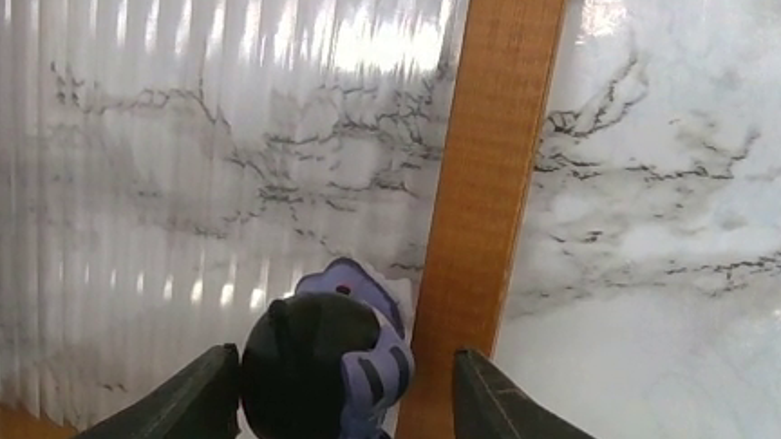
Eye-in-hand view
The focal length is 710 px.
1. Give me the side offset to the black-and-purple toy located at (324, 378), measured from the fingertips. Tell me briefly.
About 0.3 cm to the left.
